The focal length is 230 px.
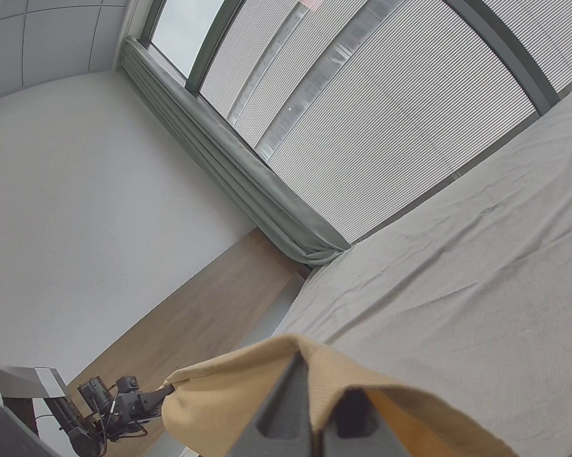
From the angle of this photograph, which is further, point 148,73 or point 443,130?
point 148,73

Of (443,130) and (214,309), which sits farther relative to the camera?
(214,309)

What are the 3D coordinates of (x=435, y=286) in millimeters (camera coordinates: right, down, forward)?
(342, 137, 452)

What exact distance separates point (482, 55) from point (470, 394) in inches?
48.39

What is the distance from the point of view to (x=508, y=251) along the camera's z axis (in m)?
0.32

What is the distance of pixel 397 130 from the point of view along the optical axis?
97.4cm

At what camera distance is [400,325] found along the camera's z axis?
1.479ft

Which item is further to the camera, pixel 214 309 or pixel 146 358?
pixel 214 309

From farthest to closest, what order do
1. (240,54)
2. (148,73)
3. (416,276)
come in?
1. (148,73)
2. (240,54)
3. (416,276)

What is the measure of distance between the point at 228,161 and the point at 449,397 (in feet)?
4.88

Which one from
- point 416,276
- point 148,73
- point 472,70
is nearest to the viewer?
point 416,276

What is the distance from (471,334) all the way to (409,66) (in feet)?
3.61

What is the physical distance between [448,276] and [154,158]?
67.38 inches

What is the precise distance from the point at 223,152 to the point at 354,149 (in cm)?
81.3

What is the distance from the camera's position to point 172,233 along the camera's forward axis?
1231 millimetres

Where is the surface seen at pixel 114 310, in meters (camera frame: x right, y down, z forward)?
(-0.772, 0.357, 0.871)

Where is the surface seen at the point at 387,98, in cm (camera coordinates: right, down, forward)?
(47.0, -62.5, 93.3)

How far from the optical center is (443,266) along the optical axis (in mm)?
483

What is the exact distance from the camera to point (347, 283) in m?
0.91

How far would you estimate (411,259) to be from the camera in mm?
642

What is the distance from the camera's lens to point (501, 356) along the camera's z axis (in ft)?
0.67

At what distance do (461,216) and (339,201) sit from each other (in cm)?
77.0

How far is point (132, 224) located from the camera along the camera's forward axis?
113.3 centimetres
